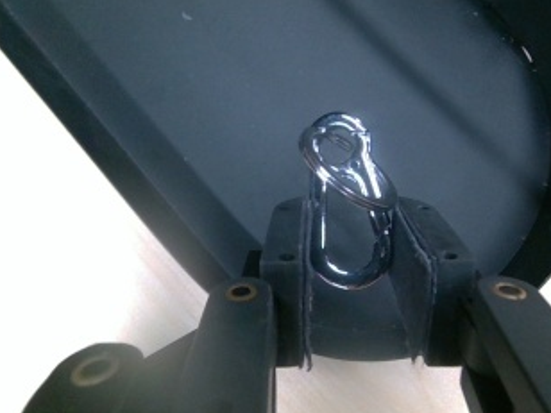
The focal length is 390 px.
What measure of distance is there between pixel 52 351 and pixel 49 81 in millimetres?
114

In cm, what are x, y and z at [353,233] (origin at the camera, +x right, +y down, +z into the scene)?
(3.0, 1.0, 14.8)

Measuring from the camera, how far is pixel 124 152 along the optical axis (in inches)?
6.67

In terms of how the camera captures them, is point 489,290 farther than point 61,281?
No

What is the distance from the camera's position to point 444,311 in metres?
0.07

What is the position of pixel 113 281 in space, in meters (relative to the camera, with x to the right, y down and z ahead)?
(-0.066, 0.031, 0.168)

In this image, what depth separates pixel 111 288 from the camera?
0.17 m

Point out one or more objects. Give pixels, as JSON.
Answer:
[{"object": "silver carabiner clip", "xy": [347, 202]}]

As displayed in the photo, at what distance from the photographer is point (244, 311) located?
6.7cm

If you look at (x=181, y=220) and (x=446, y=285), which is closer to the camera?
(x=446, y=285)

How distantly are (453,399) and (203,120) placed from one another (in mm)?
150

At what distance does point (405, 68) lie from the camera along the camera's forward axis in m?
0.15

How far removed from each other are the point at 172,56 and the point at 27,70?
63 millimetres

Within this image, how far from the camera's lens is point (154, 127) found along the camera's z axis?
16.8cm

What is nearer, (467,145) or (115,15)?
(467,145)

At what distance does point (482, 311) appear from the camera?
63 mm

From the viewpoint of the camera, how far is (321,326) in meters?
0.15

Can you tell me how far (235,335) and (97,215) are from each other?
13.0 cm
